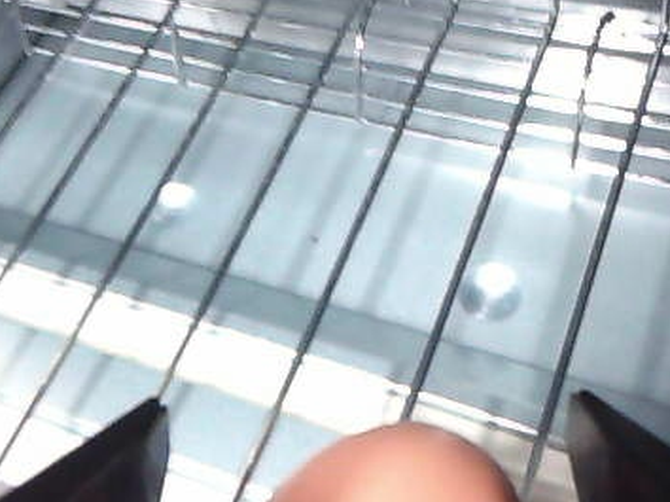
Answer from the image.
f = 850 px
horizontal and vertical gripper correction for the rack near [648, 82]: Right by 7.7 cm / up by 2.1 cm
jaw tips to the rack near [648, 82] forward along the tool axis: 12.9 cm
